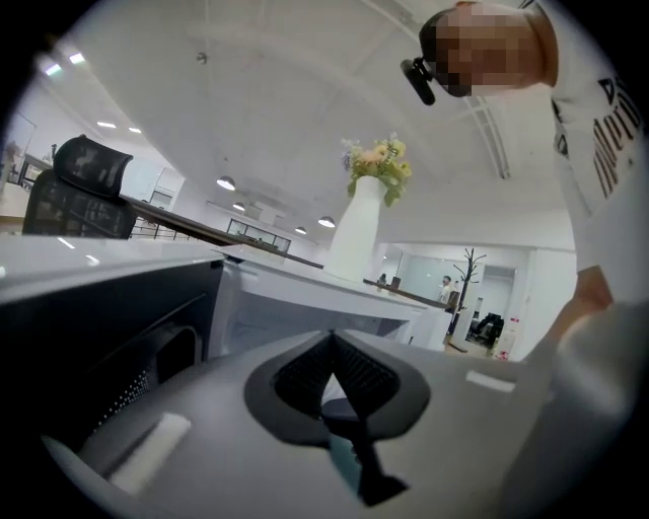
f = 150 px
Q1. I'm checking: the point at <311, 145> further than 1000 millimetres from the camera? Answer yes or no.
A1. yes

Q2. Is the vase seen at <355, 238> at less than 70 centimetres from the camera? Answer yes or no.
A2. yes

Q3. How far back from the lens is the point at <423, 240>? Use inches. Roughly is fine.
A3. 111 inches

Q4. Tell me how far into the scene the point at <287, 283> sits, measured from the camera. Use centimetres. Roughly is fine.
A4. 15 centimetres

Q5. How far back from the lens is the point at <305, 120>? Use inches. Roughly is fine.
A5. 89 inches

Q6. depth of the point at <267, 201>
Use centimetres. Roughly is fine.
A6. 542 centimetres

